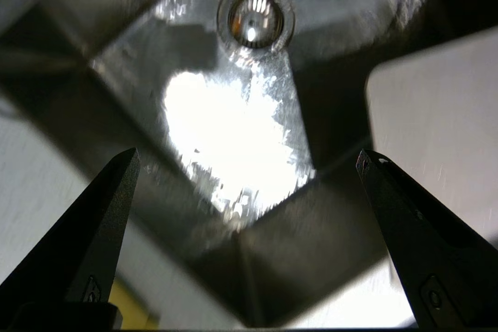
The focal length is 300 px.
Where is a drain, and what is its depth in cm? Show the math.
Location: (256, 16)
Edges: (228, 24), (283, 24)
Apparent size = 283 − 228 = 55 px
Real size ≈ 8.2 cm
Distance from the camera = focal length × real size ÷ apparent size = 300 × 8.2 ÷ 55 = 44.7 cm
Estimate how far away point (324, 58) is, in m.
0.466
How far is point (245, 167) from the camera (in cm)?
50.3
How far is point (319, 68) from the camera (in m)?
0.470
